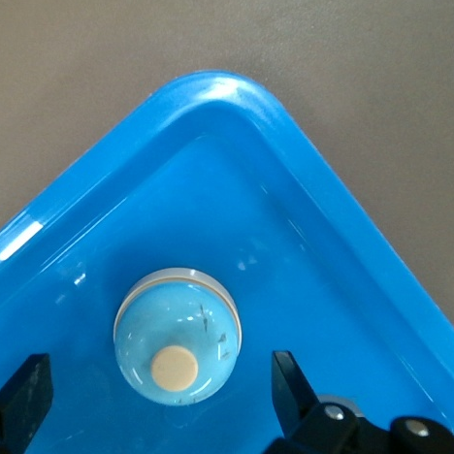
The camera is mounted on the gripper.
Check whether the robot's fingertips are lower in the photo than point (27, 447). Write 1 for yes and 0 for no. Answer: 0.
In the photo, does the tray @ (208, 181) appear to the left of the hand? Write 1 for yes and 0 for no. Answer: 0
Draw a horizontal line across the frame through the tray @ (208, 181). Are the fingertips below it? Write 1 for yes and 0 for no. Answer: 1.
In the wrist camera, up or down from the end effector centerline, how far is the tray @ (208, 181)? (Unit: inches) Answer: You need 3 in up.
